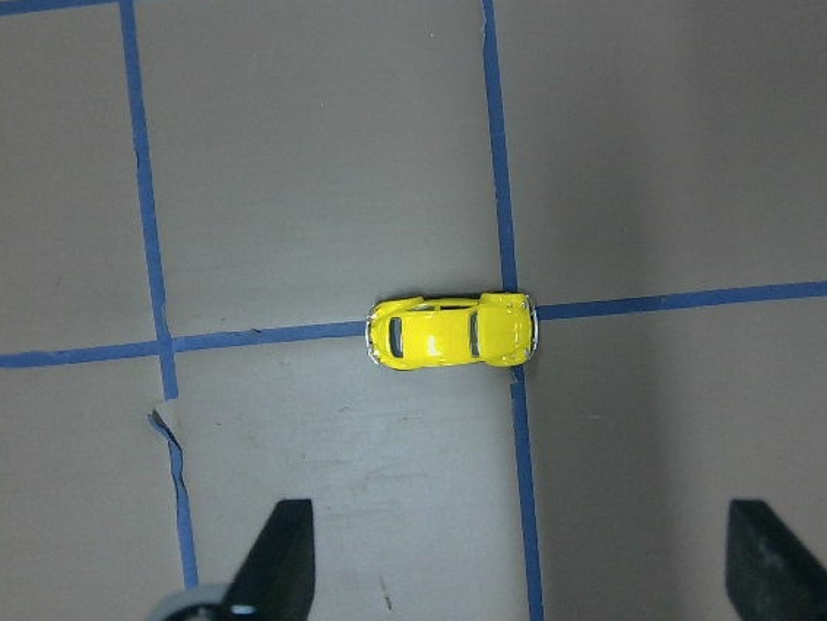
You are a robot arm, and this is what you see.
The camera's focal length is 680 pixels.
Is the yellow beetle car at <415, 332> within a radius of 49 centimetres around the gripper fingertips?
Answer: yes
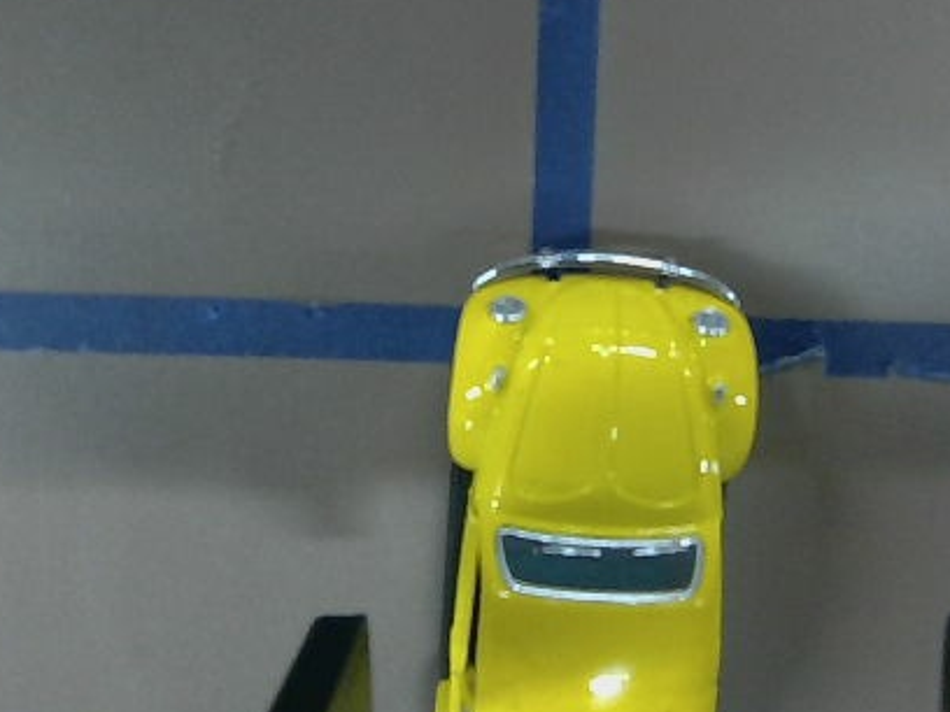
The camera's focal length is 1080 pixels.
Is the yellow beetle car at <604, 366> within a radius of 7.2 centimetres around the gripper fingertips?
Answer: yes
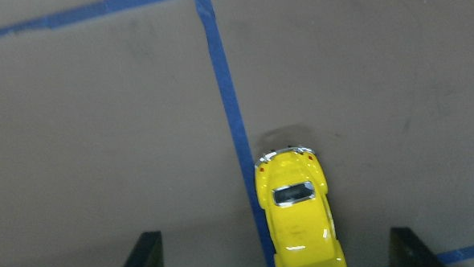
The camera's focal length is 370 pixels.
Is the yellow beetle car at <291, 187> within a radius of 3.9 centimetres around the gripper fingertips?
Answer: no
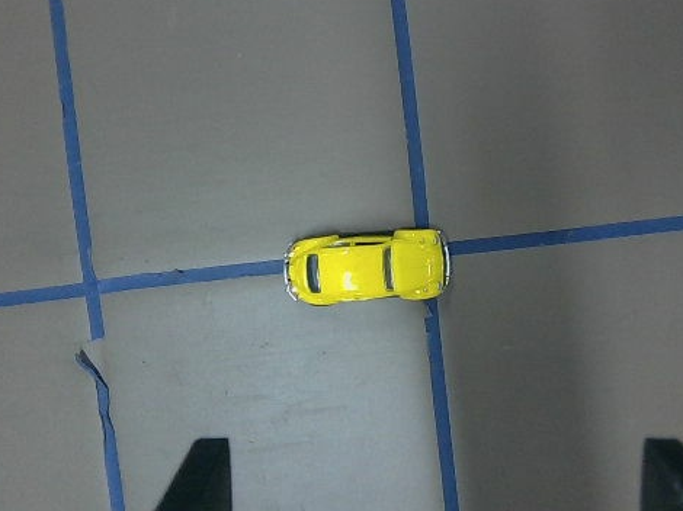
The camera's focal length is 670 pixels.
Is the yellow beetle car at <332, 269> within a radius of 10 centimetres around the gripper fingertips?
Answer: no
